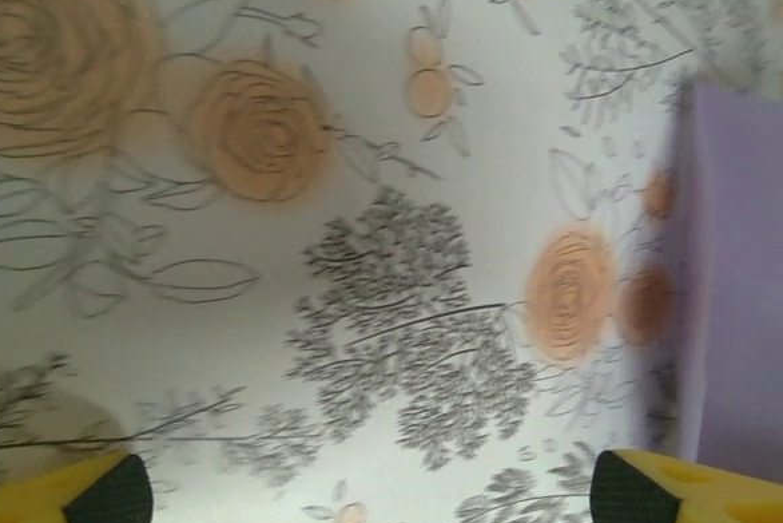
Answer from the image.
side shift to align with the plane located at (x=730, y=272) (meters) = 0.136 right
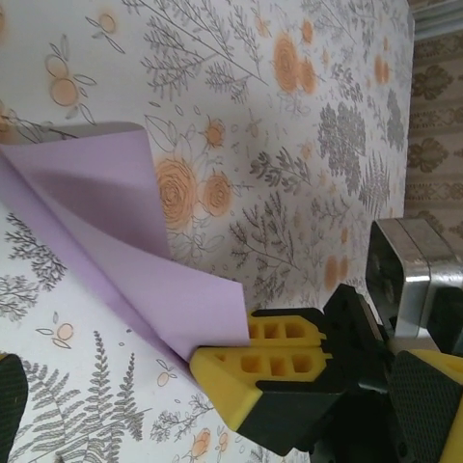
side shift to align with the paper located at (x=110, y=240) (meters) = 0.040 left
